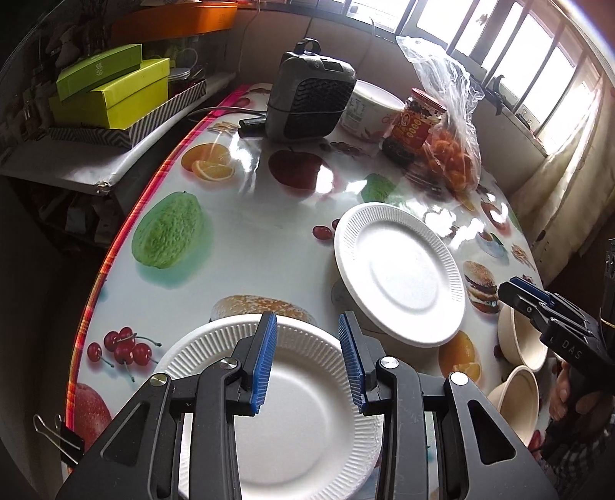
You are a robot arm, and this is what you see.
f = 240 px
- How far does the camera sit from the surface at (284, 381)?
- The depth is 16.3 centimetres.
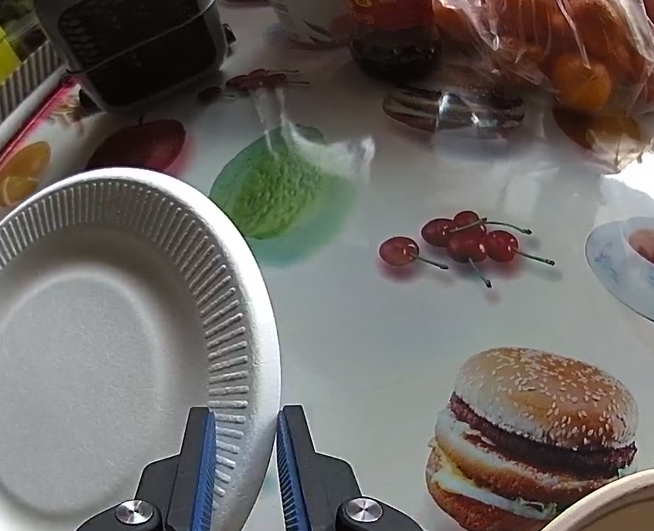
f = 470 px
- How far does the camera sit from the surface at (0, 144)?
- The depth is 41.7 centimetres.
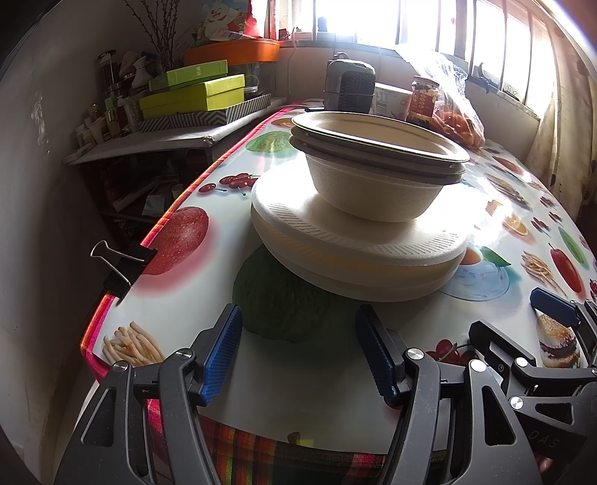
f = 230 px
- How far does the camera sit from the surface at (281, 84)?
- The depth is 65.6 centimetres.
